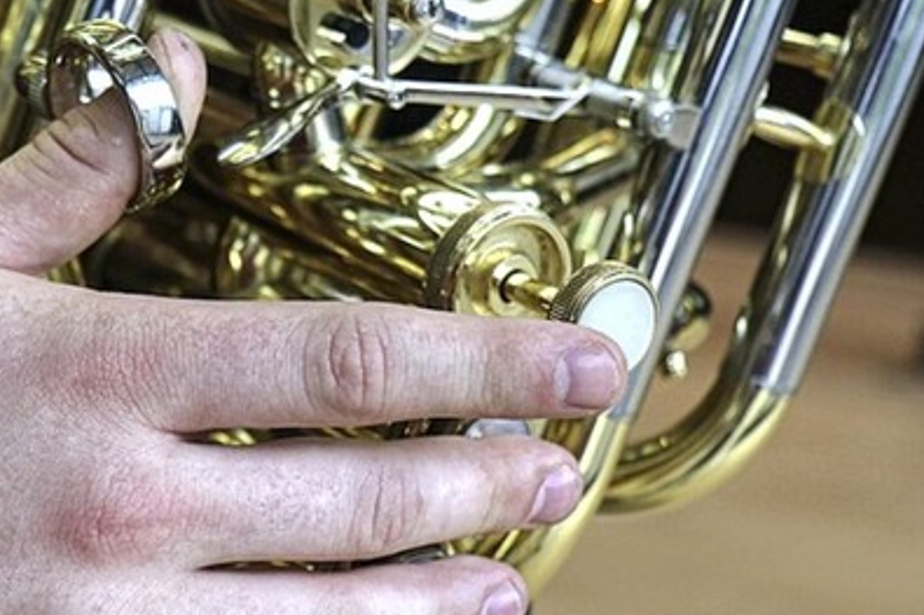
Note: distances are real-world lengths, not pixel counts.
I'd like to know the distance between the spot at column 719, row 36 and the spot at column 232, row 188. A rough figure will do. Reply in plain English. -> Approximately 9 centimetres.
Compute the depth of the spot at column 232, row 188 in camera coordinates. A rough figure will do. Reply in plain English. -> Around 64 centimetres.
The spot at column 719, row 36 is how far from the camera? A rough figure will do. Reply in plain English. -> Maybe 65 centimetres.
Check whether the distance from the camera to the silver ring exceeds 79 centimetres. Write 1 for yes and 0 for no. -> 0
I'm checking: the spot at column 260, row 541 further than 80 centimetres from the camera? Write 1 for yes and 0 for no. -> 0
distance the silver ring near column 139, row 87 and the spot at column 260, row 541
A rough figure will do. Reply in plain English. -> About 7 centimetres, straight-line.
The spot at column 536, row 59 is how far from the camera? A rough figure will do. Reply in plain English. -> Somewhere near 67 centimetres.
